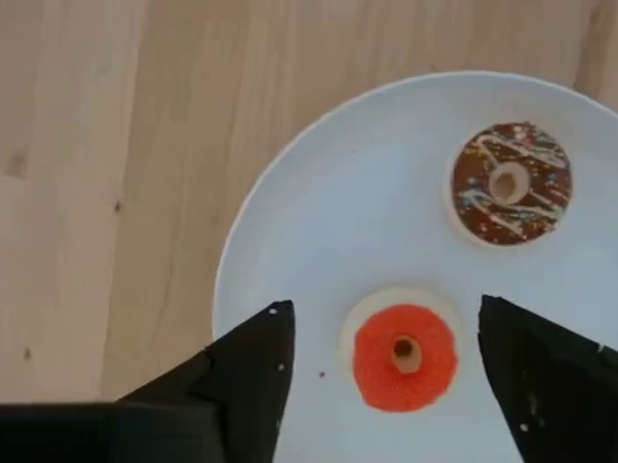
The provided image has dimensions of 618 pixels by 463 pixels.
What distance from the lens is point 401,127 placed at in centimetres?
16.6

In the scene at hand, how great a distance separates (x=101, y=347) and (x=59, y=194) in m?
0.07

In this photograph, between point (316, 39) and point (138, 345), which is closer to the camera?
point (316, 39)

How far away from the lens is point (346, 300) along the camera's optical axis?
17.6 cm

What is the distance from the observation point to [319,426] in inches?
6.80

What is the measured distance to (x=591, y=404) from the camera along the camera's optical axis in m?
0.06

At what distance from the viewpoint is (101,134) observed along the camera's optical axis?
0.646 feet

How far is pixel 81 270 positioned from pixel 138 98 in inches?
3.30

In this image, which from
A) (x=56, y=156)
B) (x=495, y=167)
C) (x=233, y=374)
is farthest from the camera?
(x=56, y=156)

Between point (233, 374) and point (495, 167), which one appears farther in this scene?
point (495, 167)

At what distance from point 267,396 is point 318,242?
9.7 centimetres

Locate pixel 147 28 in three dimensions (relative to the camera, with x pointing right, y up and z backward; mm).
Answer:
(-71, 90, -191)

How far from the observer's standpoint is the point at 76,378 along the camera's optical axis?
8.12 inches

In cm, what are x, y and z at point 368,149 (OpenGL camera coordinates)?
(2.5, 3.3, -16.8)

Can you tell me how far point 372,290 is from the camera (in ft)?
0.57

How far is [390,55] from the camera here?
176 millimetres

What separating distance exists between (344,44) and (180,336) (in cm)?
15.0

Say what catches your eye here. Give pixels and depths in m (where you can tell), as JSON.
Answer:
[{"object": "small brown donut", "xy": [510, 183], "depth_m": 0.157}, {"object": "white plate", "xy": [240, 243], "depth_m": 0.174}, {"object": "red-orange donut", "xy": [404, 358]}]
